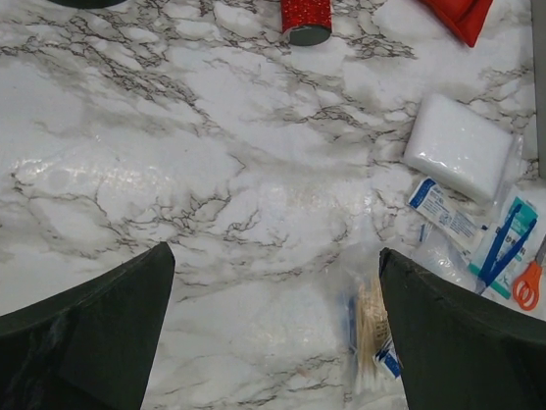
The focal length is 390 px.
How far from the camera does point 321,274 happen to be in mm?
316

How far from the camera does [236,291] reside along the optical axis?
0.30 meters

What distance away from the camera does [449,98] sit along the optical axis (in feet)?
1.10

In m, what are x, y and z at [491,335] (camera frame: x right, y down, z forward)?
(0.039, 0.023, 0.066)

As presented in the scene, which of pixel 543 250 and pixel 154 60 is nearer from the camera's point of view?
pixel 154 60

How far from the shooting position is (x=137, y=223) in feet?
0.92

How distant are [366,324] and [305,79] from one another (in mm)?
209

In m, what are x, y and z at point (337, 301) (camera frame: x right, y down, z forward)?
(0.054, 0.081, 0.318)

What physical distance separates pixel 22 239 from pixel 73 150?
0.07 m

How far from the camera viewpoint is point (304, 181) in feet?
1.04

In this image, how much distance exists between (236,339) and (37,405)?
0.23 m

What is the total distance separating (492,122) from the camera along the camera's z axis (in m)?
0.37

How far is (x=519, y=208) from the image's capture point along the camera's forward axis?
1.186 ft

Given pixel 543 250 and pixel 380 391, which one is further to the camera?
pixel 543 250

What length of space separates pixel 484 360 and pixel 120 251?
0.26 m

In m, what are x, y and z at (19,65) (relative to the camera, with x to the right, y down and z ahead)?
(-0.173, -0.095, 0.267)

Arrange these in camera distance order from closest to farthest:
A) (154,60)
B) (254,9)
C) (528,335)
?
(528,335), (154,60), (254,9)

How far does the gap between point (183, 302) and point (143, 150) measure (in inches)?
4.57

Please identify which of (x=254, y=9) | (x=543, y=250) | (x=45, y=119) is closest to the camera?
(x=45, y=119)

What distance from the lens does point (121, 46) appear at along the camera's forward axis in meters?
0.28

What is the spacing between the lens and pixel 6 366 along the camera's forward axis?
0.216ft

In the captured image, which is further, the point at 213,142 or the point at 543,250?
the point at 543,250

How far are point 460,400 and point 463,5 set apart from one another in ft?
1.20
